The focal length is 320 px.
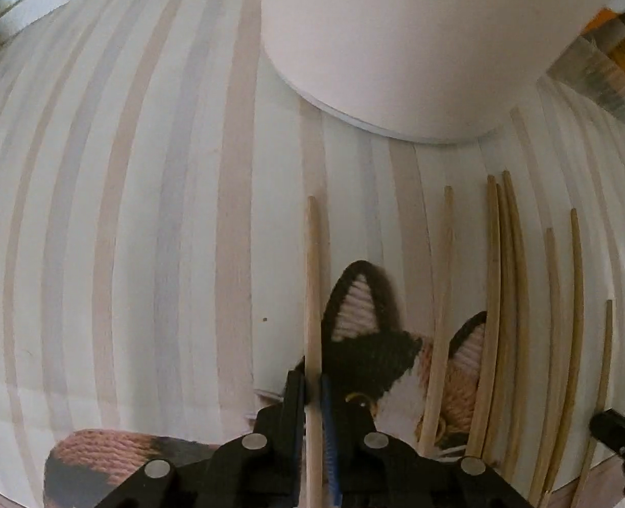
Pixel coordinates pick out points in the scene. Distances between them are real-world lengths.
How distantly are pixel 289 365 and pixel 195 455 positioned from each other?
2.30 inches

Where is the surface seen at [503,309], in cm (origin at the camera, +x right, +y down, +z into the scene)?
(9.3, 2.4, 12.9)

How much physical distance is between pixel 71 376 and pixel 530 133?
0.292 m

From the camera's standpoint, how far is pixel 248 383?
114 millimetres

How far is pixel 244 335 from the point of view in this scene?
0.118 meters

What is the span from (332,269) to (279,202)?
0.036 metres

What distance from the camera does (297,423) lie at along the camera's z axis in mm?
81

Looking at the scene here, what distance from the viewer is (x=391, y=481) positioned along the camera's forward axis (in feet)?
0.177

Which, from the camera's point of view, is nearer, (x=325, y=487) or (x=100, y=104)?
(x=325, y=487)

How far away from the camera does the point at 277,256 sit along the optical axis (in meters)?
0.126

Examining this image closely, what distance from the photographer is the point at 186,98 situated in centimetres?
14.1

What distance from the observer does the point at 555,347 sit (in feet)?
0.415

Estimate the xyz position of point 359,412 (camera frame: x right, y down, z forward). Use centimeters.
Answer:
(1.5, 4.9, 8.8)

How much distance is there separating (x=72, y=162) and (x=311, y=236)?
139 millimetres

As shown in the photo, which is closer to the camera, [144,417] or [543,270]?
[144,417]

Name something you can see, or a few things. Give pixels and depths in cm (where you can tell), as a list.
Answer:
- cat mat [368, 355]: 12.0 cm
- white pot [409, 53]
- loose sticks [506, 309]: 12.9 cm
- chopstick [313, 278]: 12.3 cm
- striped table [103, 207]: 12.5 cm

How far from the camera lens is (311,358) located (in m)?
0.116
